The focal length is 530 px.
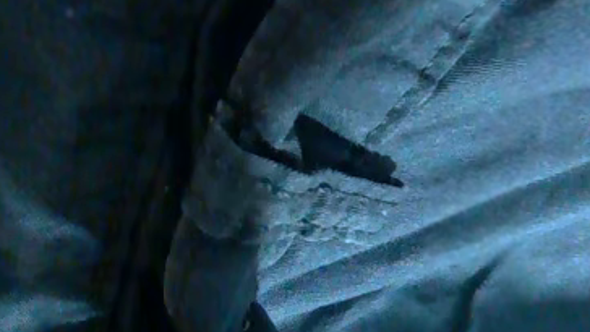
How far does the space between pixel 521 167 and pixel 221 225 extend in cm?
8.2

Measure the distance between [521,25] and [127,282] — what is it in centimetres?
9.0

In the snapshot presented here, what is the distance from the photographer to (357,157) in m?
0.105

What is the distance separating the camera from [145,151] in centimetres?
7.9

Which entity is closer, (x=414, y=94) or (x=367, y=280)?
(x=414, y=94)

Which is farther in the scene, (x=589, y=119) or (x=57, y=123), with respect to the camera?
(x=589, y=119)

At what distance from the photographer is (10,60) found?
6.2cm

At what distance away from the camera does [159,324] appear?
96 millimetres

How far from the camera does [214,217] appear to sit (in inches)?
3.49

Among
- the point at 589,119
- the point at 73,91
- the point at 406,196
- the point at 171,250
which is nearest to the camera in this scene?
the point at 73,91

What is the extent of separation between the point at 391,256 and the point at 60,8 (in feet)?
0.308

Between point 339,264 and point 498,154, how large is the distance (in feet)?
0.148

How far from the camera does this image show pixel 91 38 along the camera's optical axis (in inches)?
2.59

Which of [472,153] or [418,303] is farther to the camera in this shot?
[418,303]

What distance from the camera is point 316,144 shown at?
0.318 ft

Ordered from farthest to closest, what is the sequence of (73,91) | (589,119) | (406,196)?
1. (589,119)
2. (406,196)
3. (73,91)

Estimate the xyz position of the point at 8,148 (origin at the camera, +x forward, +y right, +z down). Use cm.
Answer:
(6.7, -3.9, -0.2)

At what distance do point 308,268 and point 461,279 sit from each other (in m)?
0.063

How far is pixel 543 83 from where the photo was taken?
12.5 cm

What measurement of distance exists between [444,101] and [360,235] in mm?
33

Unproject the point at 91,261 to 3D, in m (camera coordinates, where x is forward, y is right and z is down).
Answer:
(0.083, -0.033, 0.016)

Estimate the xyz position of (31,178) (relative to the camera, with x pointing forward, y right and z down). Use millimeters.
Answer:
(71, -37, 2)

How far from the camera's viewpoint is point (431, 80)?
103 mm
